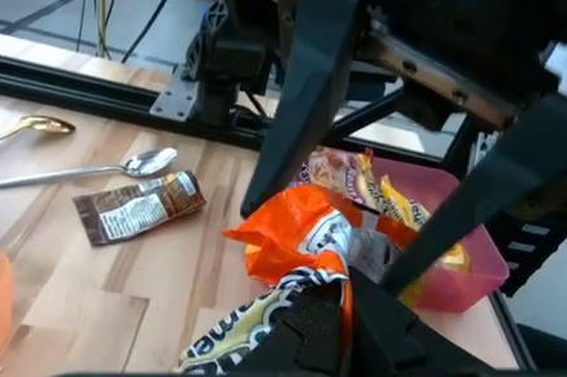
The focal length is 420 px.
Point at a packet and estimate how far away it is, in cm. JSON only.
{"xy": [125, 212], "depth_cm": 43.4}
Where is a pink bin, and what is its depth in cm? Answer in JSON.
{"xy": [454, 289], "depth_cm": 40.9}
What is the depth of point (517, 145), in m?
0.121
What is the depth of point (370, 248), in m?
0.128
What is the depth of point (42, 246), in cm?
38.2
